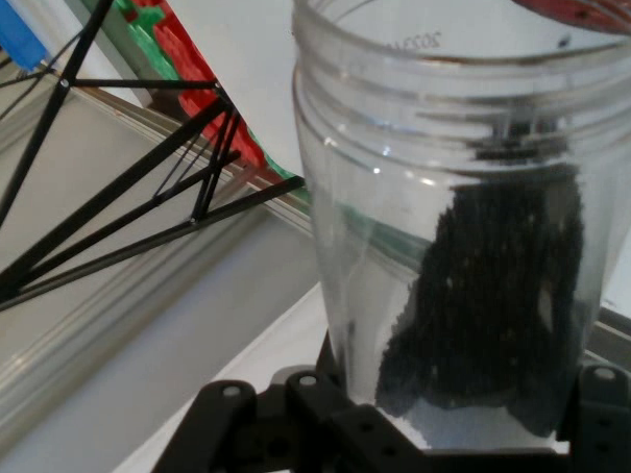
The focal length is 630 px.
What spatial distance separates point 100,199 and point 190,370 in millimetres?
291

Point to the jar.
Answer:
(457, 199)

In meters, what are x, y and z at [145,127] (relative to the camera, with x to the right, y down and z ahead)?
(-0.415, -0.267, 1.551)

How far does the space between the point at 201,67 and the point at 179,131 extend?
0.335 ft

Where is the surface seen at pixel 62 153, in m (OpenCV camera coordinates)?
(-0.785, -0.257, 1.973)

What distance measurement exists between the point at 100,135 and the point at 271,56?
4.837 feet

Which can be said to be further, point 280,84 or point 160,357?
point 160,357

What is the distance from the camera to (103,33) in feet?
3.579

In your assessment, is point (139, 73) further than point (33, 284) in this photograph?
Yes

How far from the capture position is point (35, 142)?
2.603ft

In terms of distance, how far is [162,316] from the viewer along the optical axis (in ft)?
3.533

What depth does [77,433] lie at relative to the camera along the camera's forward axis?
94.5 centimetres

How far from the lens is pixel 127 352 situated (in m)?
1.045

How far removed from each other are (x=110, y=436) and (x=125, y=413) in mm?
38

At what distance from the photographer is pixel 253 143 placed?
1048mm

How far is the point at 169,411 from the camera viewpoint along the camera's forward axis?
908 mm

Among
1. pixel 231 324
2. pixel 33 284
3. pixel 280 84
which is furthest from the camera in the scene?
pixel 231 324

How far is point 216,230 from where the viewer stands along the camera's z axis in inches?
44.99
